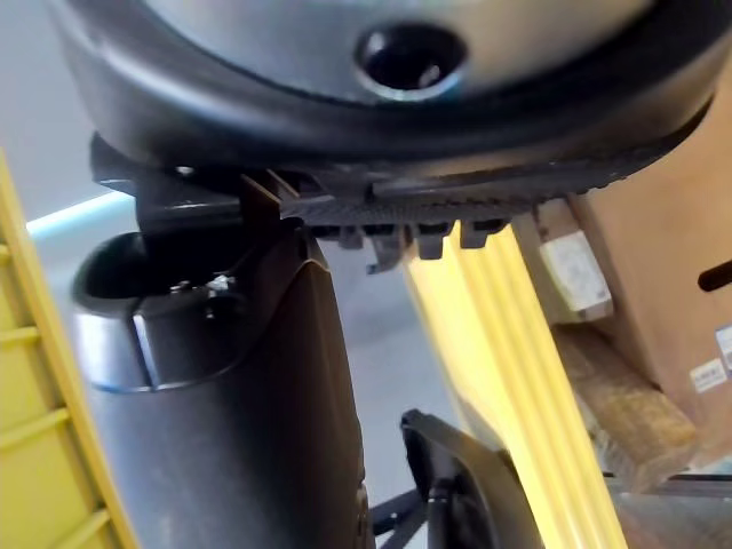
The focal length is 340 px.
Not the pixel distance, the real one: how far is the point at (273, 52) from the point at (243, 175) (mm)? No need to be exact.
21 mm

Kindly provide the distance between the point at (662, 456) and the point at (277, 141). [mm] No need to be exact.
520 mm

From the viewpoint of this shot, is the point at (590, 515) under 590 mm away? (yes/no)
yes

